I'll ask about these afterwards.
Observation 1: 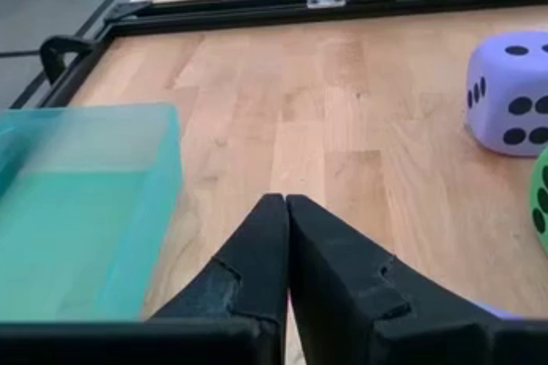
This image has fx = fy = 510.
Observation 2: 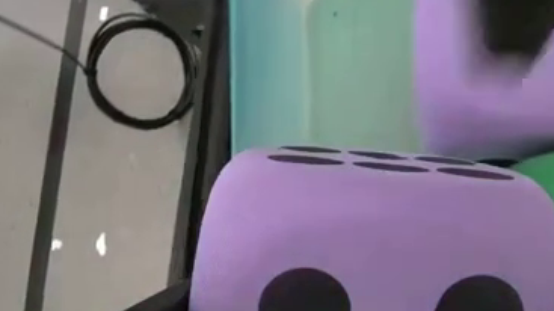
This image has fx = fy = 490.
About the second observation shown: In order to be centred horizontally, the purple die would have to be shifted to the left.
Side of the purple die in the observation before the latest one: right.
